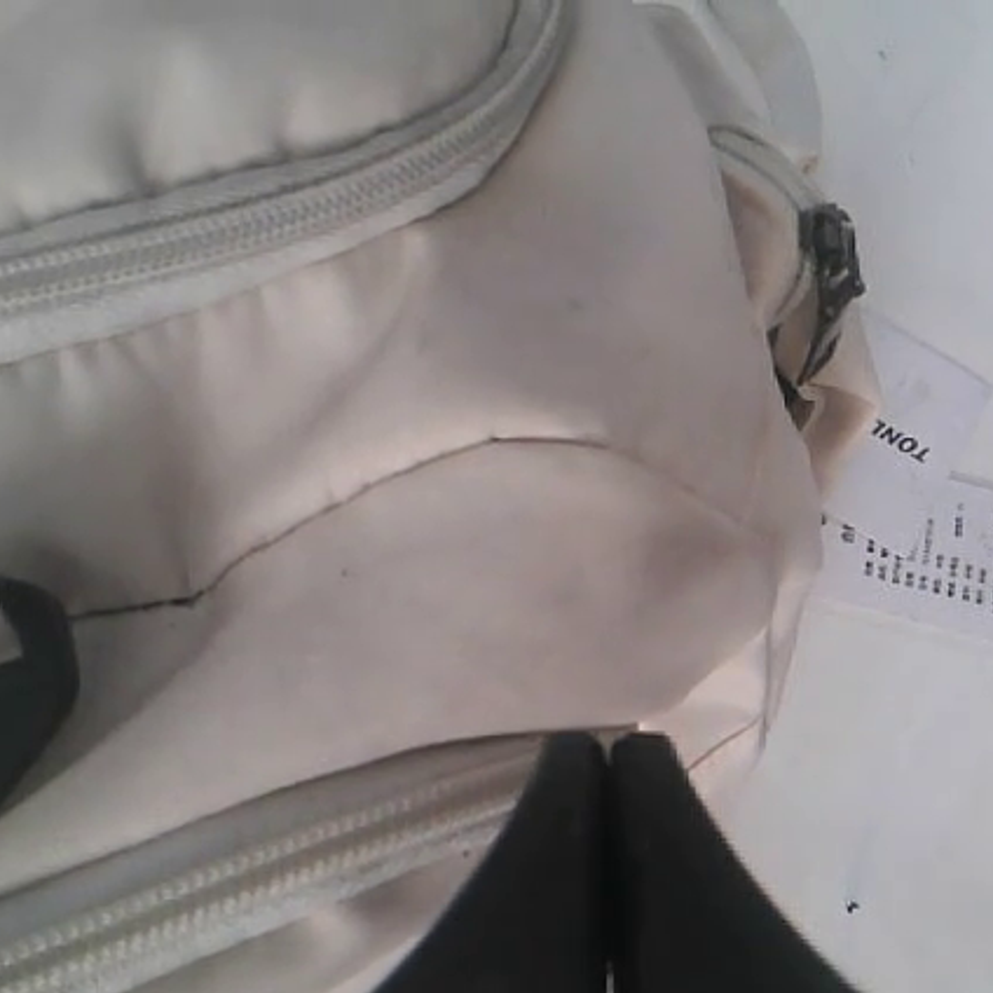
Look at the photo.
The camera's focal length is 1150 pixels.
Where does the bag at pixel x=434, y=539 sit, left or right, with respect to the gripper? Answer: Left
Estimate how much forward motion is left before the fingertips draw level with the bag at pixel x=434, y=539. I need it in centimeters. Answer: 2.2 centimeters
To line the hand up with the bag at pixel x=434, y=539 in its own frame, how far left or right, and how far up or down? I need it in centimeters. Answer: Left 2.0 centimeters, then up 2.2 centimeters
